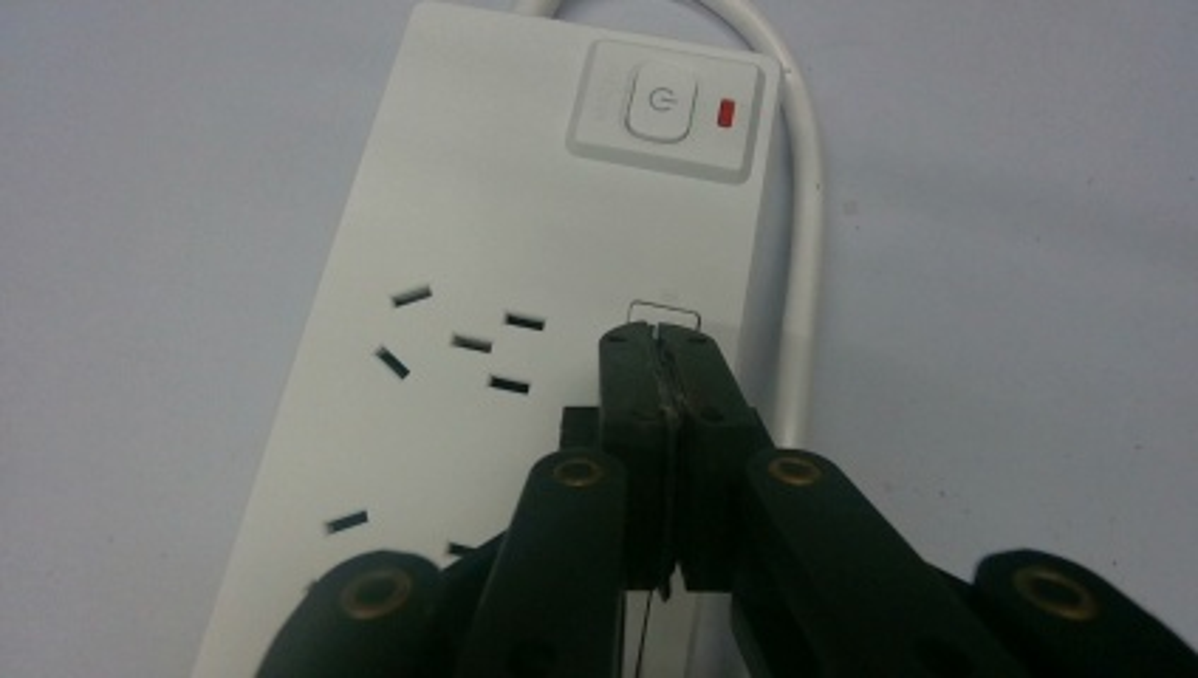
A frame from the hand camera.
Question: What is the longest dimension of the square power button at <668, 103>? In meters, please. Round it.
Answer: 0.04 meters.

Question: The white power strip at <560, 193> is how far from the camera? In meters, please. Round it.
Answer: 0.13 meters.

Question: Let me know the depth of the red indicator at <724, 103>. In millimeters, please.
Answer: 127 millimeters.

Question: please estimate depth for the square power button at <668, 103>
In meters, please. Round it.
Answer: 0.13 meters.

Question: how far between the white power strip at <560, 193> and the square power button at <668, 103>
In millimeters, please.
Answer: 29 millimeters.

